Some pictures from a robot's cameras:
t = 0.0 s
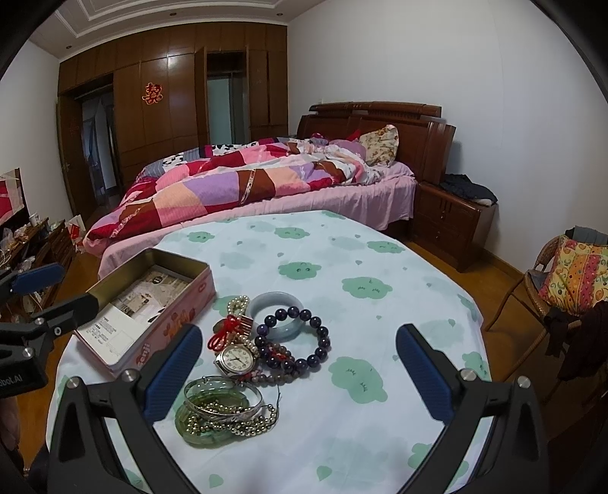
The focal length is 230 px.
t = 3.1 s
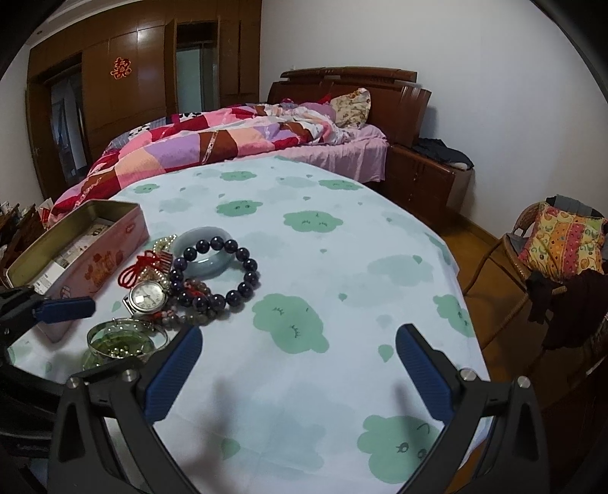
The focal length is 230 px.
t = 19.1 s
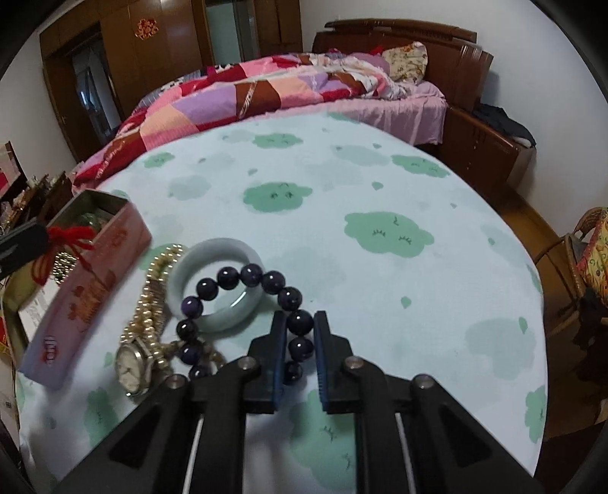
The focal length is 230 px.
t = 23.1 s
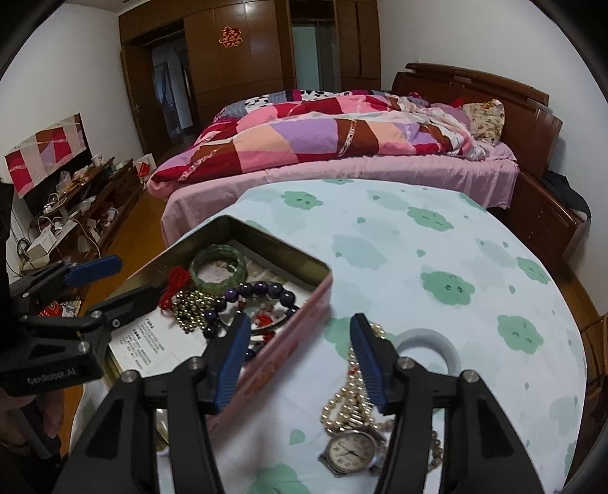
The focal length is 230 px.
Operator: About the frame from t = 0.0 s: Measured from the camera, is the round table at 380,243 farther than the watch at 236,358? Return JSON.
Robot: {"answer": true}
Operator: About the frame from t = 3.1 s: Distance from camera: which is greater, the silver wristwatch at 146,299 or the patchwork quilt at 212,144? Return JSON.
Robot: {"answer": "patchwork quilt"}
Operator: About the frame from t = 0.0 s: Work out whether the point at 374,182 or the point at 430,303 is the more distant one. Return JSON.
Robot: {"answer": "point at 374,182"}
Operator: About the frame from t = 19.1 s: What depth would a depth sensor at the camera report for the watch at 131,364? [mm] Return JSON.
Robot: {"answer_mm": 105}
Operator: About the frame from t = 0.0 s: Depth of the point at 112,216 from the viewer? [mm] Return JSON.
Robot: {"answer_mm": 786}
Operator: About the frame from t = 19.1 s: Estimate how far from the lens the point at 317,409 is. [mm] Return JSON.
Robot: {"answer_mm": 103}
